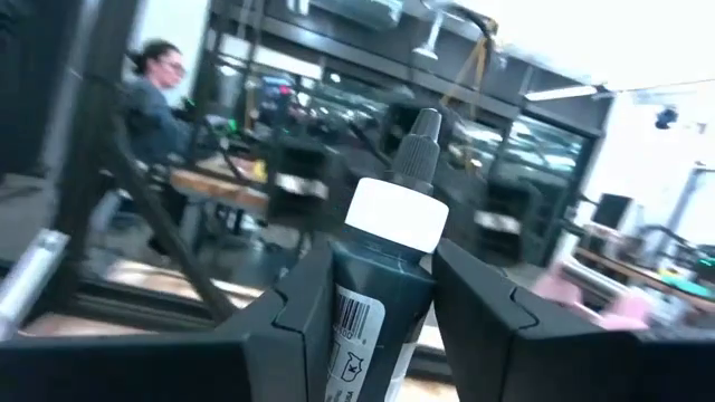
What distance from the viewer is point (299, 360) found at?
64mm

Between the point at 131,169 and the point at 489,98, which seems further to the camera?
the point at 489,98

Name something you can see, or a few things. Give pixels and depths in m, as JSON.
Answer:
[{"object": "dark bottle", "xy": [374, 296], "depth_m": 0.087}]

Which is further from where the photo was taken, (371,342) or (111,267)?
(111,267)

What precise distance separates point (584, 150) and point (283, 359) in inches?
232.77

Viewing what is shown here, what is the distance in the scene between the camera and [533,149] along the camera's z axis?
4800mm

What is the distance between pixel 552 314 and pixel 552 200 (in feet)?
18.329

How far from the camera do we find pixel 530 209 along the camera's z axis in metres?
0.256

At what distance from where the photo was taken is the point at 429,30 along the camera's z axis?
3954 mm

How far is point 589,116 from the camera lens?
15.967 feet

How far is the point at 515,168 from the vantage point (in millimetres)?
4787

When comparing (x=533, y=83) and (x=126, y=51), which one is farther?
(x=533, y=83)

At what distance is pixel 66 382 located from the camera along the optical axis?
3.5cm

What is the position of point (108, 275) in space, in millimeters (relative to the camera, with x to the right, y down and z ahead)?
(-378, 117, 549)

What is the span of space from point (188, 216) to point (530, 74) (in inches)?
174.51

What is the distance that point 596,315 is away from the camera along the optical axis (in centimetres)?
37.2

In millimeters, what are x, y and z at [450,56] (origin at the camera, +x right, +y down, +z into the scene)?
(1088, -1629, 4135)

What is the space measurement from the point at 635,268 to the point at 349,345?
12.364 ft
